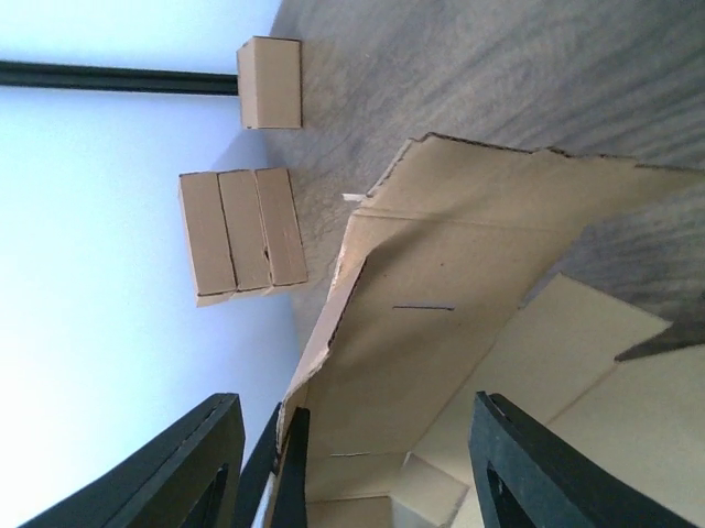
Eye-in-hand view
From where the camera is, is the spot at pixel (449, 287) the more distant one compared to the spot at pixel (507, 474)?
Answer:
yep
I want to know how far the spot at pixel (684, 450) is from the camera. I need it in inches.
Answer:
7.5
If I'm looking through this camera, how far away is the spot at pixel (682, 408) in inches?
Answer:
7.5
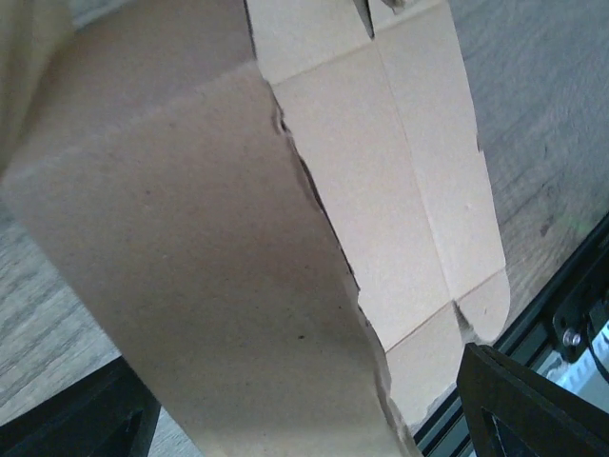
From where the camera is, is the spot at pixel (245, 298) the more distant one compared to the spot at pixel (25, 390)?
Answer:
nope
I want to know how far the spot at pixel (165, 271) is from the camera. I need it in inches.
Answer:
2.6
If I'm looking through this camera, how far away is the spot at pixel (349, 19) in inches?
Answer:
7.3
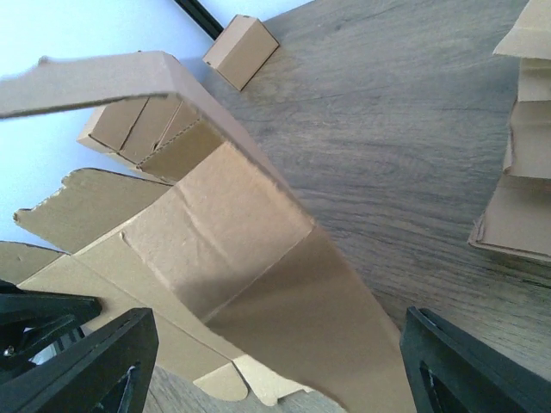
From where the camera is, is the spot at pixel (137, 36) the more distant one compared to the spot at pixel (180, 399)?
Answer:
yep
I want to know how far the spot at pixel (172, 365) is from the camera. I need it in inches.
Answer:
12.0
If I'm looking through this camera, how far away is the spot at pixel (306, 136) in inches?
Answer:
17.2
